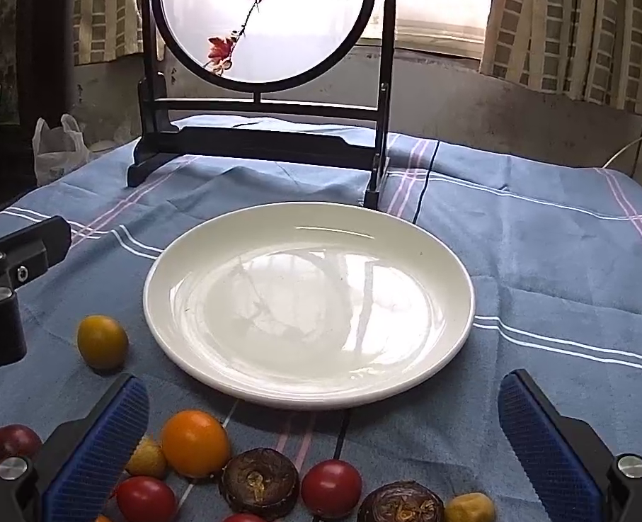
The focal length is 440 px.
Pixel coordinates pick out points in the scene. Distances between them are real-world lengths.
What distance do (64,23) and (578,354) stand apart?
5.995 feet

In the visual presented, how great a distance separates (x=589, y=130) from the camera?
1.003m

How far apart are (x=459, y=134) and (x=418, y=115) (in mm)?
129

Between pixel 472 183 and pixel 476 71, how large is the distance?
0.637 m

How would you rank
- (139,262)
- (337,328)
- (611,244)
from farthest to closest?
(611,244) > (139,262) > (337,328)

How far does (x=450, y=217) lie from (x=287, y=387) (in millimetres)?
319

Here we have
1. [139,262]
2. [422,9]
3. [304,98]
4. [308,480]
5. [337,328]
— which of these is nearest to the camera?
[308,480]

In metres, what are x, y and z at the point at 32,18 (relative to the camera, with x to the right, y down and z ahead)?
(-1.035, -0.858, 1.125)

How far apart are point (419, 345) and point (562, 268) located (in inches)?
8.57

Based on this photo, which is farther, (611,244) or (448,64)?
(448,64)

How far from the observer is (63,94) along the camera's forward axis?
1.414 metres

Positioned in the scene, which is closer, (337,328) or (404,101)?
(337,328)

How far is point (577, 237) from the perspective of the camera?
0.465 meters

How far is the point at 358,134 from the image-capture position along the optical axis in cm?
72.9

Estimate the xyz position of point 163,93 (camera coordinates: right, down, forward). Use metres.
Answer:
(-0.243, -0.255, 0.603)

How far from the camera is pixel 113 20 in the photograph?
1.053 metres

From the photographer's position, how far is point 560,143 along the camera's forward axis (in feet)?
3.468

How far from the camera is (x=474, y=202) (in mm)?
542

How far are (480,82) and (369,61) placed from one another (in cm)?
31.4

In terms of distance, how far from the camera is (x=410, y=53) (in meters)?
1.087

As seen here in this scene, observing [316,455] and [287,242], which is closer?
[316,455]

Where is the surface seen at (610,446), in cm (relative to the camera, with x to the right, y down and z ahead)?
(19.2, 12.5, 22.4)

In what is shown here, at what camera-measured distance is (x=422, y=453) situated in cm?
23.0
